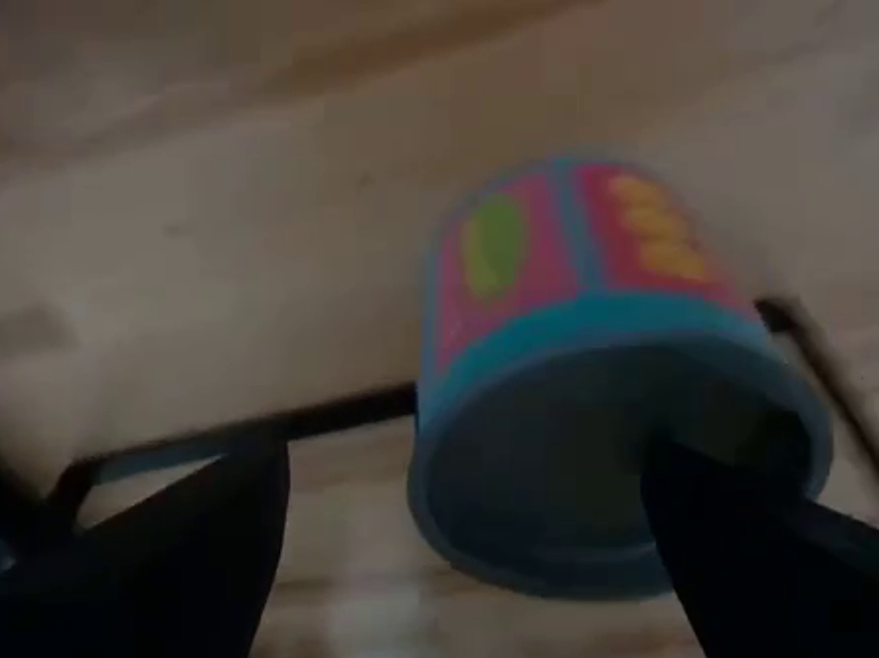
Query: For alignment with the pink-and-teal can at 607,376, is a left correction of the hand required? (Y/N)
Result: N
